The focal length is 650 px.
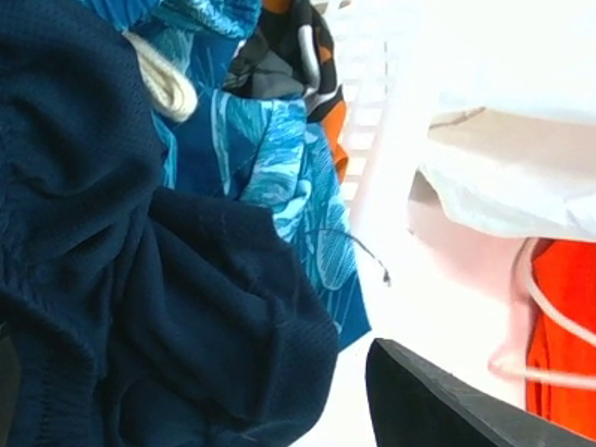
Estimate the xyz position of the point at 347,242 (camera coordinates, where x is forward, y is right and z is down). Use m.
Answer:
(0.213, 0.015, 0.006)

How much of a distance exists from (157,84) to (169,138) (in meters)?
0.017

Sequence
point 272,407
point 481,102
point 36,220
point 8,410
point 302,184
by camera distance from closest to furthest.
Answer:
point 8,410 < point 36,220 < point 272,407 < point 302,184 < point 481,102

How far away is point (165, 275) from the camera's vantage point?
0.607 ft

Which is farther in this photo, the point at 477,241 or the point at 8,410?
the point at 477,241

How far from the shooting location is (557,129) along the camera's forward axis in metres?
0.334

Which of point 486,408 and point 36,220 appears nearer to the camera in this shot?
point 486,408

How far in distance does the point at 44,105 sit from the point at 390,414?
103 mm

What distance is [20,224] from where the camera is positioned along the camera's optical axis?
160 mm

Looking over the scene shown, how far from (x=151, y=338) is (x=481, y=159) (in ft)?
0.728

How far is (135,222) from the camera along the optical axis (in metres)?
0.179

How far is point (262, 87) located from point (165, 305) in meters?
0.104

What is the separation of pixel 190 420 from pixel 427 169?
21.2cm

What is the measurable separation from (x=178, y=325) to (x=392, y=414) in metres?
0.075

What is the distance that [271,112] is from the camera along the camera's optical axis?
0.198 meters

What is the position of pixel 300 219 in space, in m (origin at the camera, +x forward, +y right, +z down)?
(0.211, 0.000, -0.001)

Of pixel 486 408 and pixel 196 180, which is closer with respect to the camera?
pixel 486 408

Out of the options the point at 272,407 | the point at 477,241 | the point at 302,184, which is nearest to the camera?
the point at 272,407

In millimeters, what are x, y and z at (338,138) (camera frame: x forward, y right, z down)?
(245, 14, -31)

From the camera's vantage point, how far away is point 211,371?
180 millimetres

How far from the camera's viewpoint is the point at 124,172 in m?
0.162

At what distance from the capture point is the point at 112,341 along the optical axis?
18.3 centimetres

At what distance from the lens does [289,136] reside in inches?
7.89
